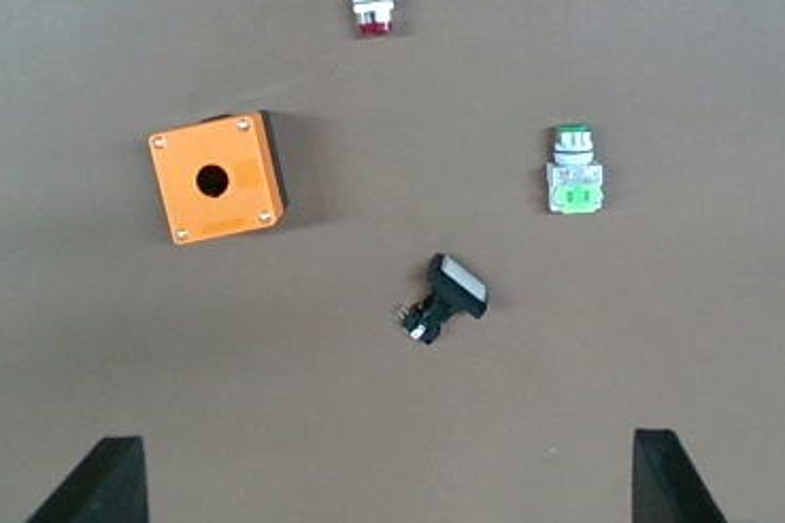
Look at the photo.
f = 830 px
(1) How far does the orange box lie from the point of view of this shot? Answer in inches. No need to be exact.
Solution: 22 inches
(2) narrower than 4.1 inches, the orange box? Yes or no?
Solution: yes
